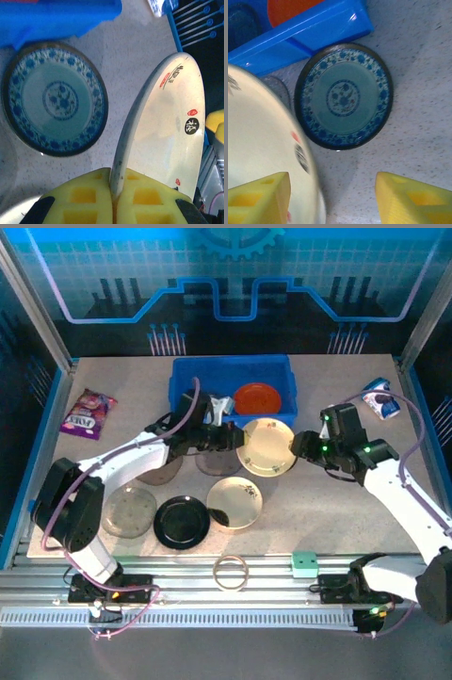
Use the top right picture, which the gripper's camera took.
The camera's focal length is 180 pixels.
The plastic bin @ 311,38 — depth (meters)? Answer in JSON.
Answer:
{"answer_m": 0.238}
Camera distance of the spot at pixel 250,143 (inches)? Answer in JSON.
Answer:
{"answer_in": 5.7}
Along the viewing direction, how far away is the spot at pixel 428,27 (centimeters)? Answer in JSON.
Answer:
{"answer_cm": 22.9}
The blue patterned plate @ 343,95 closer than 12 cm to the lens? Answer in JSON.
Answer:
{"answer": false}
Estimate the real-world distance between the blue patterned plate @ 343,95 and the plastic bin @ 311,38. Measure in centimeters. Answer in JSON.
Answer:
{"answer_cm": 9.0}
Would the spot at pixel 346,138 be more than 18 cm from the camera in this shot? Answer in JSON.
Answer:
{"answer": true}
